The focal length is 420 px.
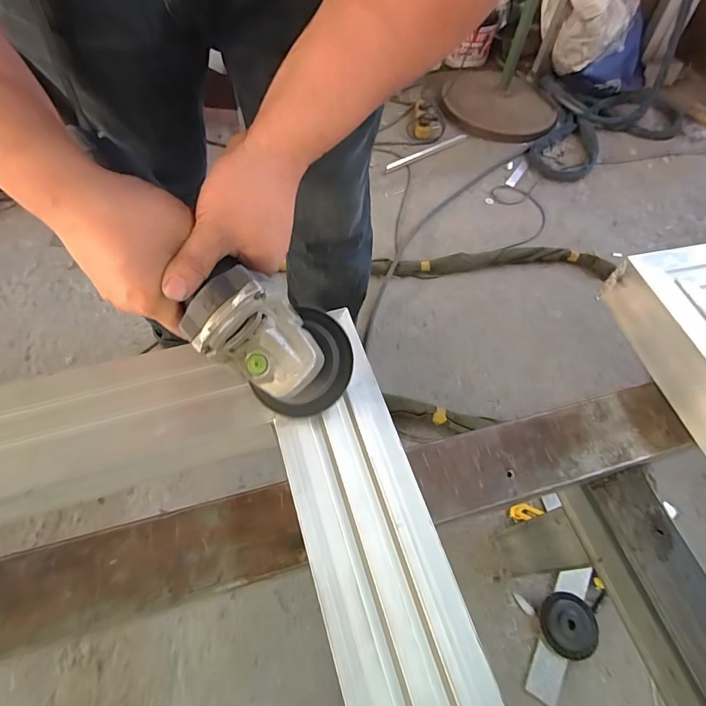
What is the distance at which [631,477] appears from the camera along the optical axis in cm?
51.9

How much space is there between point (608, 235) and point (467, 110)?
0.680m

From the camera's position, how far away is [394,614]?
0.975ft

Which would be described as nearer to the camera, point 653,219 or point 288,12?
point 288,12

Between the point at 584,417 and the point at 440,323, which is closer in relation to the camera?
the point at 584,417

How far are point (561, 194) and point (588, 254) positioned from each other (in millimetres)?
299

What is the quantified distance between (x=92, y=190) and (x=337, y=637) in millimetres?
333

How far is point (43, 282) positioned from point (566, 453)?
1205 millimetres

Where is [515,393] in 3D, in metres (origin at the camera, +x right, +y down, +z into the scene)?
(0.376, 0.094, 0.965)

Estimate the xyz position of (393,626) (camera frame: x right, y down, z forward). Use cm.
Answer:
(2.9, 19.3, 29.4)

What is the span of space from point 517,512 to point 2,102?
0.906m

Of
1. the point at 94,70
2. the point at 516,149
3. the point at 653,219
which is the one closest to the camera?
the point at 94,70

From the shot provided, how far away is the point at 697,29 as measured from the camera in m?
1.603

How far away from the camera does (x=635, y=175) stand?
57.60 inches

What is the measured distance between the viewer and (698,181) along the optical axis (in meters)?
1.499

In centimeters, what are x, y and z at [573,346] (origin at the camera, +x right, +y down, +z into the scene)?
(54.9, -1.6, 104.0)

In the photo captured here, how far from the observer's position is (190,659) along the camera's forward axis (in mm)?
675

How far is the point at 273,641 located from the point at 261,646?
0.063 feet

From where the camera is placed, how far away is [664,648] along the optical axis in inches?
17.76

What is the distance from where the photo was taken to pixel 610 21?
1.447 m

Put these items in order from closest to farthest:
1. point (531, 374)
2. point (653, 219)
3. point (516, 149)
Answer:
1. point (531, 374)
2. point (653, 219)
3. point (516, 149)

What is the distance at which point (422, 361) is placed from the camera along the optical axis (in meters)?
1.000

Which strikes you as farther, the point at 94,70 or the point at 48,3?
the point at 94,70
